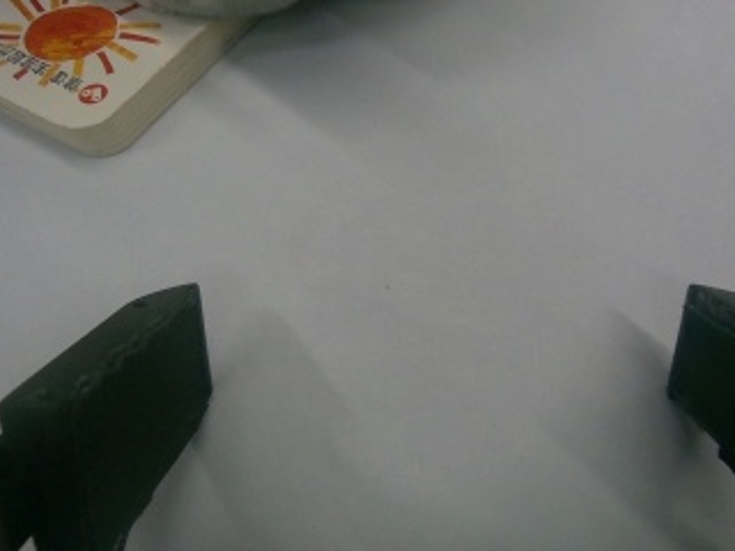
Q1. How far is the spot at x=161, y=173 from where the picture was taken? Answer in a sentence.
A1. The depth is 5.0 inches.

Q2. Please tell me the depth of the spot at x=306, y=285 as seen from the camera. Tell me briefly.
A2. Estimated at 4.3 inches.

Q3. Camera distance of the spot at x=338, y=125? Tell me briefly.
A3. Around 5.2 inches.

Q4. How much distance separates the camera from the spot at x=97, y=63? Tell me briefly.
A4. About 5.2 inches.

